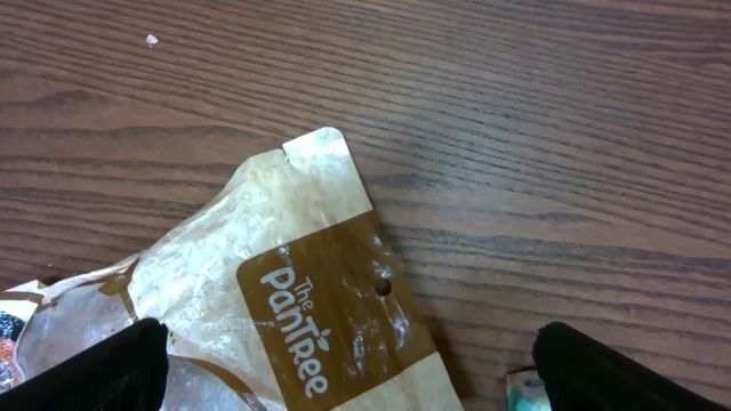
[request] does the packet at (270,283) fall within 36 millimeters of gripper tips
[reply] No.
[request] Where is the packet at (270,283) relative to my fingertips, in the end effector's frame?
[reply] 38 millimeters left, 22 millimeters down, 53 millimeters forward.
